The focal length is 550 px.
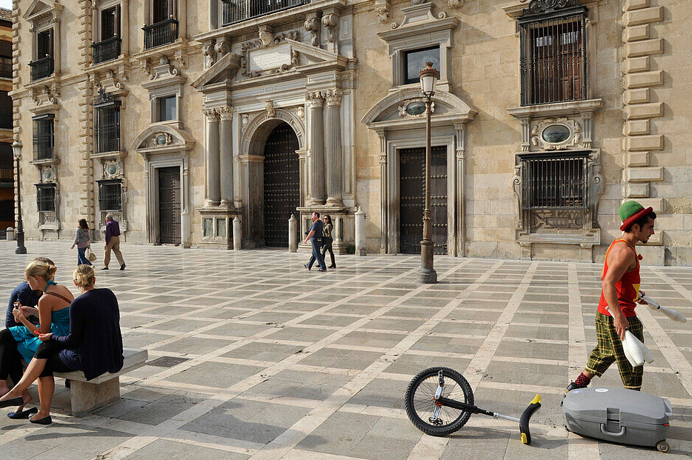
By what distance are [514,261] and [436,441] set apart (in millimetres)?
12176

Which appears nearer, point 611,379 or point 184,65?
point 611,379

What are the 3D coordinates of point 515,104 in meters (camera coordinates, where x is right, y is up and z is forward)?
(4.78, 3.56, 15.58)

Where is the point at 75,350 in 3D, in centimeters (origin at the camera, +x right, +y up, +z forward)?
(-207, -92, 423)

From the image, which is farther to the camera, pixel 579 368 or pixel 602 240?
pixel 602 240

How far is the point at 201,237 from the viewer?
21894mm

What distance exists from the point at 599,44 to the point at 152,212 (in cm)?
1836

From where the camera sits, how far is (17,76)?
101ft

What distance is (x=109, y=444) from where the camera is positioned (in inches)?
151

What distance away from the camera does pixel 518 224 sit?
1555 cm

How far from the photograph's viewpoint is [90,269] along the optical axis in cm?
439

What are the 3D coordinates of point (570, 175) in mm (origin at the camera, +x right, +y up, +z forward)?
(6036, 1473, 14861)

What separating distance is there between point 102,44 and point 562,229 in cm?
2191

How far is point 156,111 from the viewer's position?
2376cm

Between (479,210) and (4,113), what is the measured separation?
35.3m

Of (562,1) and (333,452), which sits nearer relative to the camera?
(333,452)

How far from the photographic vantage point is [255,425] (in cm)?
413

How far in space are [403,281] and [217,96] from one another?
1305cm

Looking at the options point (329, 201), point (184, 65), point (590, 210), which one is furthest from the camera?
point (184, 65)

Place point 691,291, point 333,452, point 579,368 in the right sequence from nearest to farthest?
point 333,452 < point 579,368 < point 691,291

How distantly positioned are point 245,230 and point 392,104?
24.9 feet

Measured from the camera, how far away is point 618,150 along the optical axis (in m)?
14.3

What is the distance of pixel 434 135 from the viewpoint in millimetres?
16883
